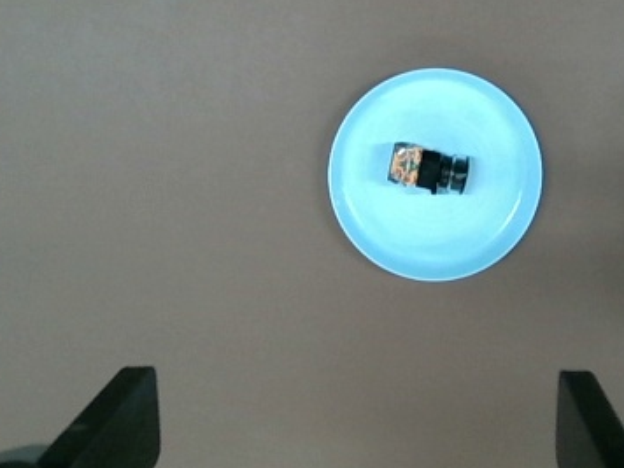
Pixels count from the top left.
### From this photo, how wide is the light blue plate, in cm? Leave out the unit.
18.7

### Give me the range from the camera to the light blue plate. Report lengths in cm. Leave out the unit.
60.7

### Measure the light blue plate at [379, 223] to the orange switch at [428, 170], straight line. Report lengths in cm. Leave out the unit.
7.0

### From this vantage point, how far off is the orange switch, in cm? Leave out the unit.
57.8

